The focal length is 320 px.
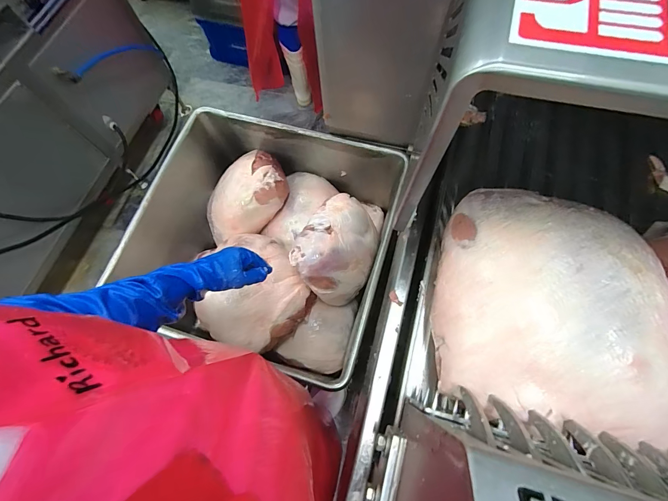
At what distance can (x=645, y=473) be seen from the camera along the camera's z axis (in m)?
0.264

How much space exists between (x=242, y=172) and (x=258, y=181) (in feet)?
0.221

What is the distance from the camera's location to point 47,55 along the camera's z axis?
1.175 m

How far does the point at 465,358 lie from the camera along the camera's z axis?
0.361 metres

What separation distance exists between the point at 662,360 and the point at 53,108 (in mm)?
1826

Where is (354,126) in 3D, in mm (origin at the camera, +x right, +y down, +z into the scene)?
(56, -344, 895)

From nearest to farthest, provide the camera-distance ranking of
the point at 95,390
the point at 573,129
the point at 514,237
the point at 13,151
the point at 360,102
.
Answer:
the point at 95,390, the point at 514,237, the point at 573,129, the point at 360,102, the point at 13,151

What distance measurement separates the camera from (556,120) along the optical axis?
0.588 metres

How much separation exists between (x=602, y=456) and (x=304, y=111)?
1.924m

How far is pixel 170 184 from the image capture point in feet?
3.522

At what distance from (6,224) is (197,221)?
0.689m

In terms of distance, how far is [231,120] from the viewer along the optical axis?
100.8 centimetres

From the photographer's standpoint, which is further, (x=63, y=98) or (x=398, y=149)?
(x=63, y=98)

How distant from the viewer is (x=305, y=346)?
1.059m

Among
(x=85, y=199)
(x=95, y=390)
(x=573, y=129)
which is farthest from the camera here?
(x=85, y=199)

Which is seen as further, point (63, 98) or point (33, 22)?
point (63, 98)

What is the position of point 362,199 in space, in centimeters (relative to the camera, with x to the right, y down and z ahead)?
(10.8, -19.4, 122.6)

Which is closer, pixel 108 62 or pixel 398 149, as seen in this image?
pixel 398 149

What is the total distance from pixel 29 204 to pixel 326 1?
4.815ft

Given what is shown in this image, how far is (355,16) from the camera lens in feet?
2.477

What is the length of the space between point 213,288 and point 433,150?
44.6 cm

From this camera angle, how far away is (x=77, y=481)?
15.4cm

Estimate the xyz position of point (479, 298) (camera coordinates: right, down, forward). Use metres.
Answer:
(0.166, 0.055, 0.371)
